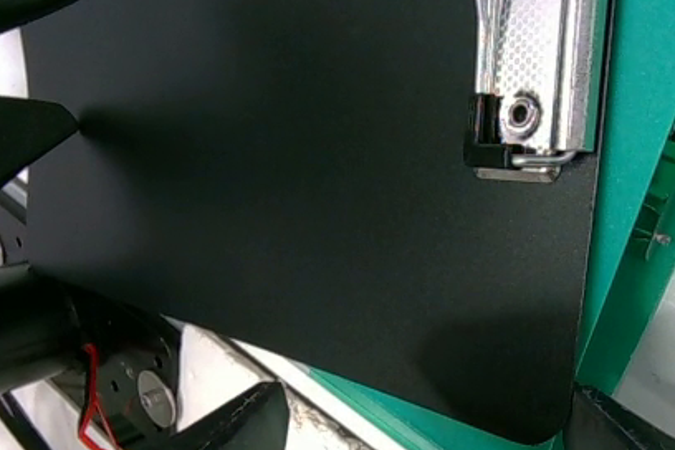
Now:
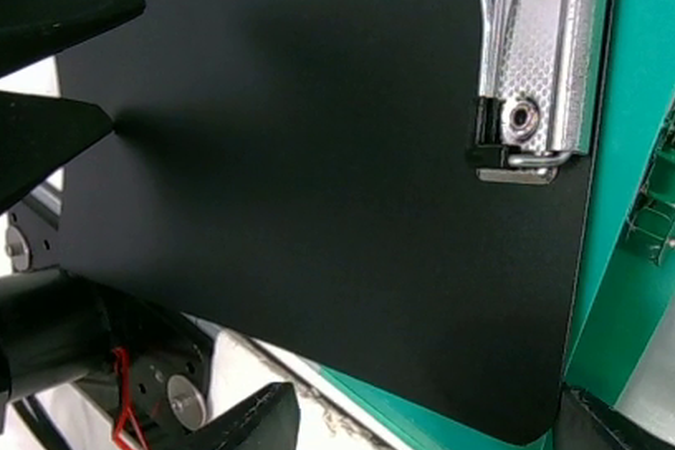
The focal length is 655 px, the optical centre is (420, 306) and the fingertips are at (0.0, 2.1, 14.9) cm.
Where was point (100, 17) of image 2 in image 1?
[28, 2]
